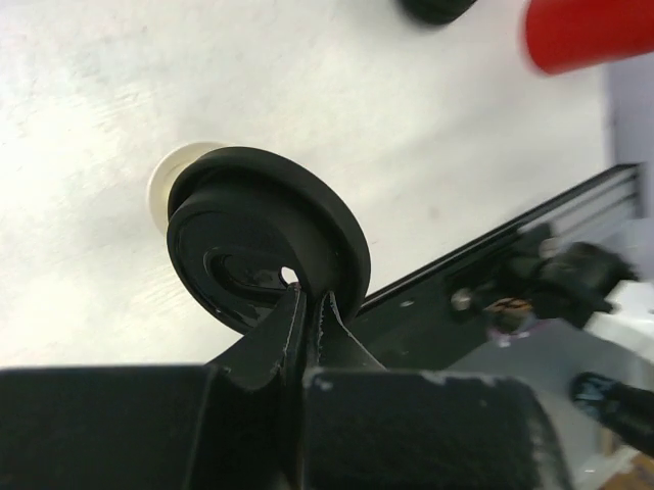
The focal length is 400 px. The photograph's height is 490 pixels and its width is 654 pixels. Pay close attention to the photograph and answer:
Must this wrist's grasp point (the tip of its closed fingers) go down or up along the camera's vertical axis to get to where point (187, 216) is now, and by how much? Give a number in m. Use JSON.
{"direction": "up", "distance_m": 0.029}

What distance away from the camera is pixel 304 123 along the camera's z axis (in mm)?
398

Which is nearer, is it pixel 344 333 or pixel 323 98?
pixel 344 333

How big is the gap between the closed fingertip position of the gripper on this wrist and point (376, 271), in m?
0.322

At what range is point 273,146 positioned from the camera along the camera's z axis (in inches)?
15.37

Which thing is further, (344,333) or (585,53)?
(585,53)

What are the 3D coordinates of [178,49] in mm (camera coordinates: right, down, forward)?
(-125, -171, 341)

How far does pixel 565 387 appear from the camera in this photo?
2.169 ft

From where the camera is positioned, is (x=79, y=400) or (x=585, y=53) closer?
(x=79, y=400)

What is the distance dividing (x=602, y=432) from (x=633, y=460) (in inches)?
5.94

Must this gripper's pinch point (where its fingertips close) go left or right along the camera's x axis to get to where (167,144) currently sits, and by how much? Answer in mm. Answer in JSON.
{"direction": "left", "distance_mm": 134}

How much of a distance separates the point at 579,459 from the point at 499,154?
60.0cm

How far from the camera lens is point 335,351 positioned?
0.282 ft

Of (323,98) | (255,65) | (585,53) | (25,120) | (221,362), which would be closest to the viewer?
(221,362)

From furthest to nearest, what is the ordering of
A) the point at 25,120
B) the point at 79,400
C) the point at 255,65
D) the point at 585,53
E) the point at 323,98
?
the point at 585,53 → the point at 323,98 → the point at 255,65 → the point at 25,120 → the point at 79,400

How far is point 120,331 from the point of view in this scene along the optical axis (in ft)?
1.196

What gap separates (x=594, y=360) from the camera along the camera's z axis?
68.0 cm

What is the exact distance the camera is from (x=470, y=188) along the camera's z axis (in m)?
0.498

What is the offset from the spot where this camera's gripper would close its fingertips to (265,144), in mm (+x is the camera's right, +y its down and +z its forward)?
(-52, -118, 237)

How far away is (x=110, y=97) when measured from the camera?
32.8 centimetres

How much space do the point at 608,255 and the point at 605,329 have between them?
0.079 metres

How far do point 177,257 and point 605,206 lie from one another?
2.211 feet

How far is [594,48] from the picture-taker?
0.435 meters

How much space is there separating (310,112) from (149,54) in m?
0.150

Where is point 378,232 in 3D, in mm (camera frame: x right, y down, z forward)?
(61, -20, 457)

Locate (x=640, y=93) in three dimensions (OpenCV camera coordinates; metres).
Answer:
(0.465, -0.230, 0.585)

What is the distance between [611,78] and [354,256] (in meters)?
0.687
